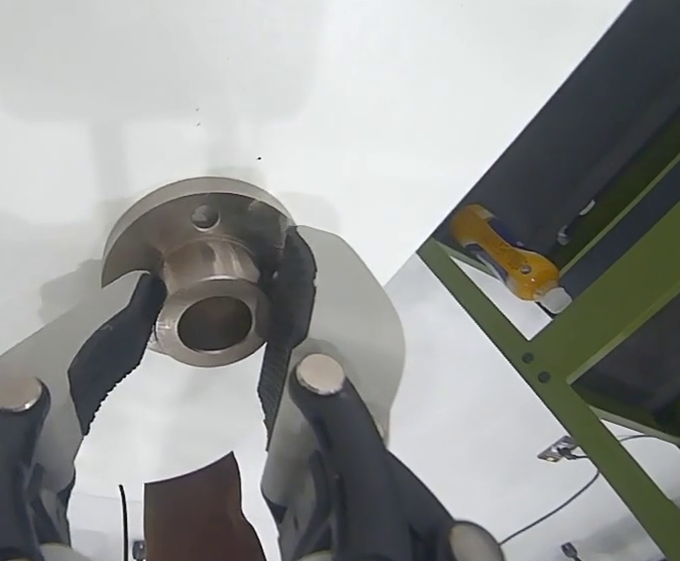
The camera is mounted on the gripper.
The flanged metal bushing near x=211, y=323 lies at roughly 11 cm from the camera.
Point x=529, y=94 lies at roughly 13 cm from the camera.
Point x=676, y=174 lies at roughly 91 cm from the camera.
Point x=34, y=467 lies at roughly 7 cm from the camera.
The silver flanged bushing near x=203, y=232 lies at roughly 11 cm from the camera.
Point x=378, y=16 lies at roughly 11 cm from the camera.
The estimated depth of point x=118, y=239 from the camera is 11 cm.
